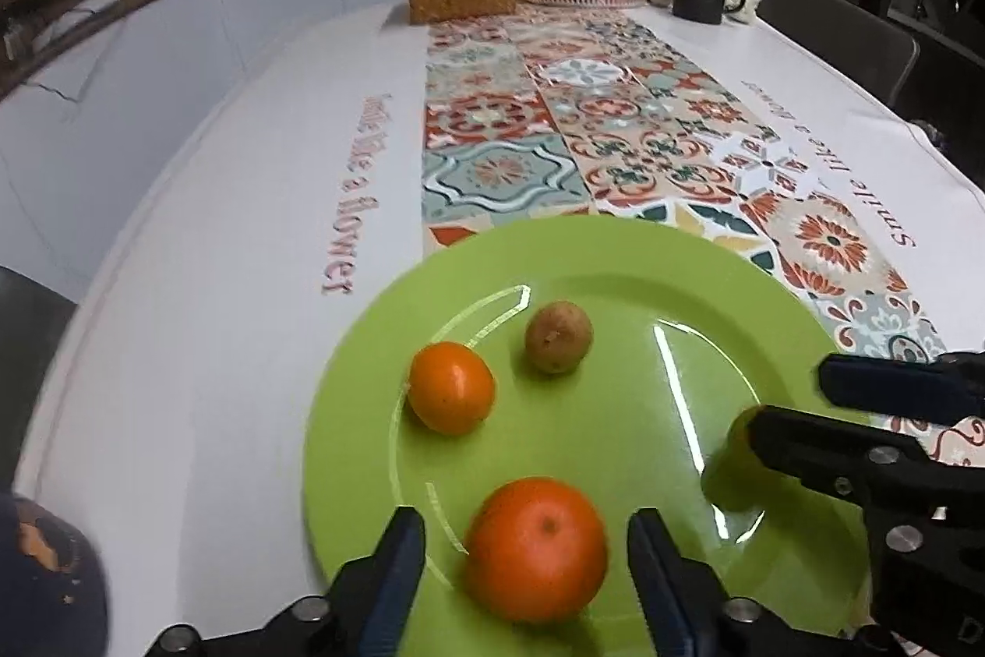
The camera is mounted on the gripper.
Input: For this image, determine the depth of the brownish fruit. Use a full sentence.
Output: Measured from the camera, the brownish fruit is 17.5 cm away.
Input: For this image, determine the depth of the patterned tile runner. Use a full sentence.
Output: Measured from the camera, the patterned tile runner is 31.7 cm away.
Input: For this image, determine the depth of the green plate. Use a full sentence.
Output: Measured from the camera, the green plate is 21.2 cm away.
Input: Kindly provide the distance between the brownish fruit seen at (559, 337) and the patterned tile runner seen at (579, 125). Use a full sentence.
Output: The patterned tile runner lies at a distance from the brownish fruit of about 23.2 cm.
Input: Can the hand, opened 4 cm, get around the brownish fruit? (yes/no)
Output: Yes.
